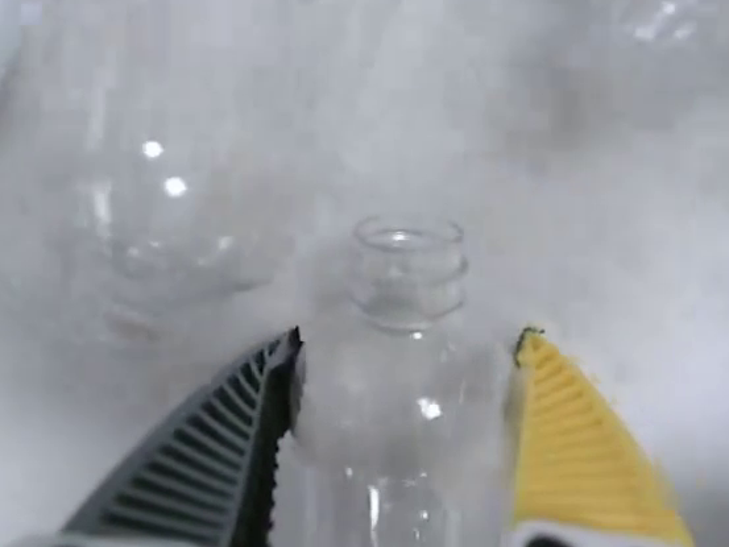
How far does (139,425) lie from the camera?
5.21 inches

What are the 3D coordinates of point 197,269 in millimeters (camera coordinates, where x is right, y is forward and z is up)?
(-32, 114, 1)

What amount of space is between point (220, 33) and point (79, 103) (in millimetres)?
27

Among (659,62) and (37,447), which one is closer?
(659,62)

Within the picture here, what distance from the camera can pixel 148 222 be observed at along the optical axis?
0.109 meters

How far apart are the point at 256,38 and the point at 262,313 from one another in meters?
0.052

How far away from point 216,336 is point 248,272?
1.7 cm

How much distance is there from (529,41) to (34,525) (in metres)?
0.154

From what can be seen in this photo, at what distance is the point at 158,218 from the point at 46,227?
0.070 feet

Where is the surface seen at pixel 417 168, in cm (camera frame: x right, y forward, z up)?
(0.9, 10.4, 1.8)

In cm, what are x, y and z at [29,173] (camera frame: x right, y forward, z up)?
(-6.0, 10.5, 1.8)

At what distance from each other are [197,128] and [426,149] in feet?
0.130

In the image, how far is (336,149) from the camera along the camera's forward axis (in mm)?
103

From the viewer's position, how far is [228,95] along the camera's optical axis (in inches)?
3.87

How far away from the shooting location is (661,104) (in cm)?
9.8

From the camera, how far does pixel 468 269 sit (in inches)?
4.49

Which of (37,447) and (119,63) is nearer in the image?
(119,63)

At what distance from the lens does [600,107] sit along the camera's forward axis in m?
0.099

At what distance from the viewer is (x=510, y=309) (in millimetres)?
118

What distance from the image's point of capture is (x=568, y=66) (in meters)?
0.096
